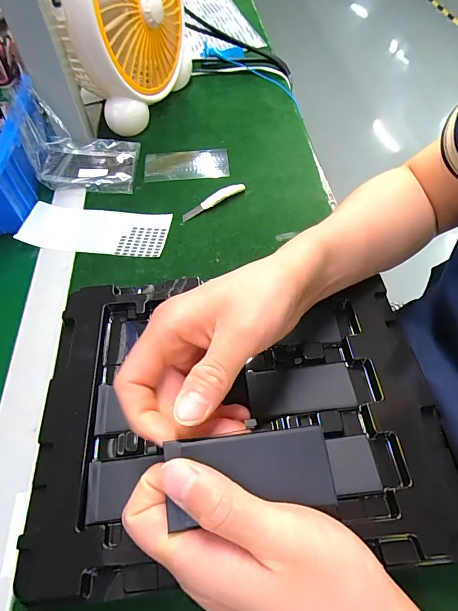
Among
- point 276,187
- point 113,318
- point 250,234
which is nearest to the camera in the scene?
point 113,318

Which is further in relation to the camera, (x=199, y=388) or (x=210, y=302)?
(x=210, y=302)

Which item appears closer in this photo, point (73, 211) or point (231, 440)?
point (231, 440)

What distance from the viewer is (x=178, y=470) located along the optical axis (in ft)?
0.525

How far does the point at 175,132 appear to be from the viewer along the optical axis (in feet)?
1.716

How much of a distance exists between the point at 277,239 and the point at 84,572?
0.327 m

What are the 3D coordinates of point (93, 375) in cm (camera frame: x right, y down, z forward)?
(-10.3, 5.3, 28.2)

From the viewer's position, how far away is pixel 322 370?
282 mm

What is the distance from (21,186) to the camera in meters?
0.415

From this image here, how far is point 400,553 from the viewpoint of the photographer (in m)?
0.216

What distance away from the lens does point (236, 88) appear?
58.6 cm

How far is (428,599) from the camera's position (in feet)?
0.743

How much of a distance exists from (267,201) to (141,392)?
0.317 metres

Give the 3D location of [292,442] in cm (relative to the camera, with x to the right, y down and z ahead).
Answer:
(3.1, 6.7, 18.1)

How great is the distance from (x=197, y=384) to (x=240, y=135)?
0.439m

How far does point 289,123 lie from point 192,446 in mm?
497

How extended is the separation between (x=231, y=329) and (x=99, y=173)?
0.360 meters

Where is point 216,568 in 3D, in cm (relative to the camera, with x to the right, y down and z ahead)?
(-0.5, 10.5, 14.7)

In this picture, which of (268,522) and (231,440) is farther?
(231,440)

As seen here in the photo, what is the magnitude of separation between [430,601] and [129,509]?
198mm

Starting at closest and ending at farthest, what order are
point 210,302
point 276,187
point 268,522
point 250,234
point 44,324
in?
1. point 268,522
2. point 210,302
3. point 44,324
4. point 250,234
5. point 276,187

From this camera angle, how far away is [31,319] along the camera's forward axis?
0.349m

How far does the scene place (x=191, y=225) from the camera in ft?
1.384
